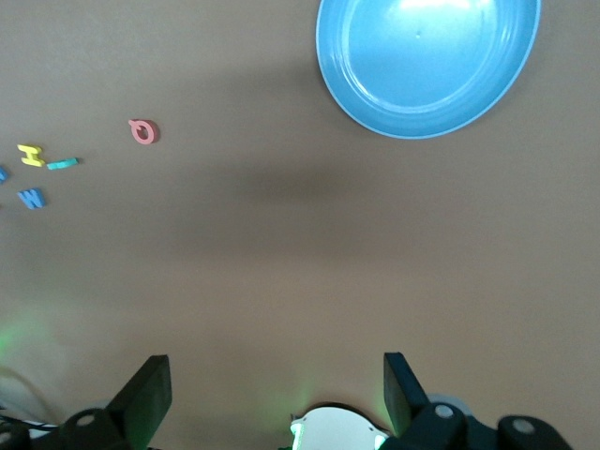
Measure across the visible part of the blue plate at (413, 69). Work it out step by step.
Actual span ≈ 18.6 cm
Edge pixels: (321, 69), (520, 69)
Span in pixels = 520 - 321 = 199 px
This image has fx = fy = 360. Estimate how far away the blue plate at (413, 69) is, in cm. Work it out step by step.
Depth = focal length · actual span / span in pixels = 360 · 18.6 / 199 = 33.6 cm
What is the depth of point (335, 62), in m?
0.377
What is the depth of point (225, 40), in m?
0.403
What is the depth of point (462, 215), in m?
0.434
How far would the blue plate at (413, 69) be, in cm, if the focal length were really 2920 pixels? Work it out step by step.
Depth = focal length · actual span / span in pixels = 2920 · 18.6 / 199 = 272.9 cm
